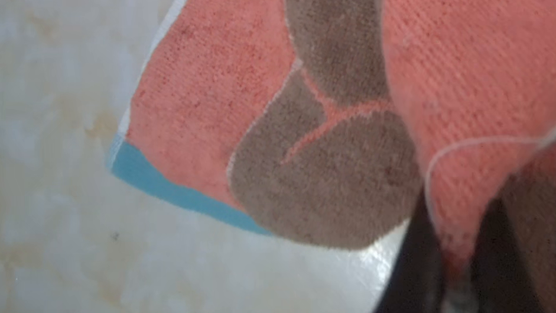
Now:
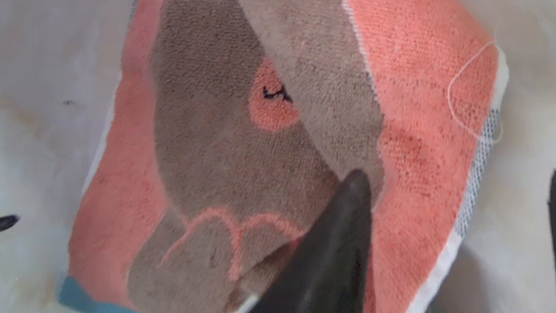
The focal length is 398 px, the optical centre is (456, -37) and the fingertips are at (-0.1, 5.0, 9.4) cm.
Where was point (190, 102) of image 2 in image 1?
out of view
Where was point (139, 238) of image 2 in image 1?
[244, 117]
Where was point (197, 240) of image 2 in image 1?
[350, 139]
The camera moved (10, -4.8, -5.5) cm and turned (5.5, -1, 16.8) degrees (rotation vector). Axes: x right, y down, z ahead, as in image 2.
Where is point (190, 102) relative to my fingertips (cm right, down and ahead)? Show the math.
In image 1: out of view, so can't triangulate
Estimated depth ≈ 19.5 cm
Right of the camera ≈ -13.1 cm
Down from the camera ≈ 6.4 cm
Offset = (right, down, depth) - fingertips = (-13.1, 6.4, 19.5) - (-0.1, 5.0, 9.4) = (-13.0, 1.4, 10.1) cm
Between the fingers? no
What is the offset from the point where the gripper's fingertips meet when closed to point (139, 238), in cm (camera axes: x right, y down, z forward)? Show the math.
In image 1: (244, 117)
Lens distortion: small
Corrected for the turn = (244, 117) rotated by (-5.5, 1, -16.8) degrees = (304, 218)
Parallax in x = 304 - 139 = 165 px
Pixels from centre = 304 - 456 = -152 px
Depth = (focal length · move right - pixels from centre · move ahead) / parallax = (398 · 10 - (-152) · (-5.5)) / 165 = (3980 - 836) / 165 = 3144 / 165 = 19.1 cm
Right of the camera ≈ -15.3 cm
Down from the camera ≈ 12.4 cm
Offset = (right, down, depth) - fingertips = (-15.3, 12.4, 19.1) - (-0.1, 5.0, 9.4) = (-15.2, 7.4, 9.7) cm
Between the fingers? no
